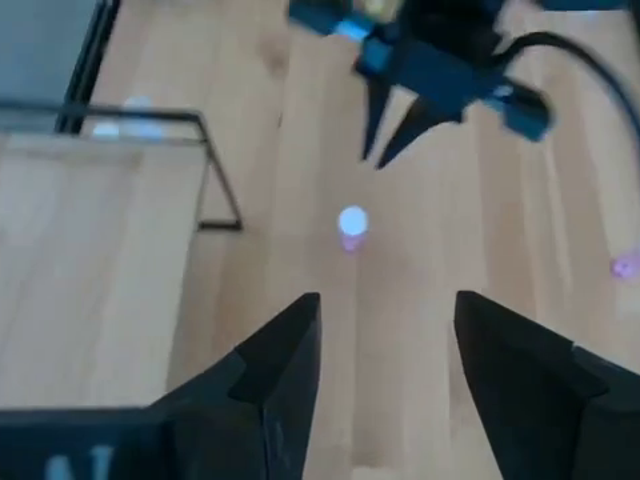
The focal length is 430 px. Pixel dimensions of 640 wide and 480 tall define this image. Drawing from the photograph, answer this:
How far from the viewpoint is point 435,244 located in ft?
1.52

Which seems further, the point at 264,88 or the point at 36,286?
the point at 264,88

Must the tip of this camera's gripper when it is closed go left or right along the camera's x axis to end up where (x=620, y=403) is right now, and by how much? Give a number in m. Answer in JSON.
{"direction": "right", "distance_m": 0.021}

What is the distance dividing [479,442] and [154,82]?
0.55m

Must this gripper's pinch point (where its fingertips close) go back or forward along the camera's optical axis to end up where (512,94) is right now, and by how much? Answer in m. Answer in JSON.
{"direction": "forward", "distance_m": 0.153}

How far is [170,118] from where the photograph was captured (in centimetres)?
31.3

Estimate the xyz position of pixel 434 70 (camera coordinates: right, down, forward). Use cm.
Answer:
(6.1, -9.0, 22.2)

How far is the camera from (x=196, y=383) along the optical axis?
0.06m

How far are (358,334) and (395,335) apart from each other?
38 mm

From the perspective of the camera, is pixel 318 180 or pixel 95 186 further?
pixel 318 180

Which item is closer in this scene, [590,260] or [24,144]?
[24,144]

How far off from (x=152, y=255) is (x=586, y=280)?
0.43m

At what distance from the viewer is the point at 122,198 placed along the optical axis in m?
0.33

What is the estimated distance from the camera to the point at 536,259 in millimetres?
453

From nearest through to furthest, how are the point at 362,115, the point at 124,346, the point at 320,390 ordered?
the point at 124,346 < the point at 320,390 < the point at 362,115

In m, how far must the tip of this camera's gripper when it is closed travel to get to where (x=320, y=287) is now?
0.34

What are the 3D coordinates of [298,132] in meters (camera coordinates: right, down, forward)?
(-0.025, -0.129, 0.516)

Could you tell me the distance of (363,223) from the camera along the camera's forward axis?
409 mm

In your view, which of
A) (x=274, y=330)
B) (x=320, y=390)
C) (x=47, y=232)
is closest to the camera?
(x=274, y=330)

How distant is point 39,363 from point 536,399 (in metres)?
0.31

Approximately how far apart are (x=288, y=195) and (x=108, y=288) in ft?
0.76

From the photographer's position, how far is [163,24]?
0.58 m

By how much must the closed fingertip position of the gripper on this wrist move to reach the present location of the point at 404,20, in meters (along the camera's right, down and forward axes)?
(0.027, -0.134, 0.114)

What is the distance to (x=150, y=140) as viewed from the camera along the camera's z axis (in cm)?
34.5

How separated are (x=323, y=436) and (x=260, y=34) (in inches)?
19.47

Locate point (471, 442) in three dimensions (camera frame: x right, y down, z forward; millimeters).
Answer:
(142, 189, 390)

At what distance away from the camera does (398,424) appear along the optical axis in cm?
39.8
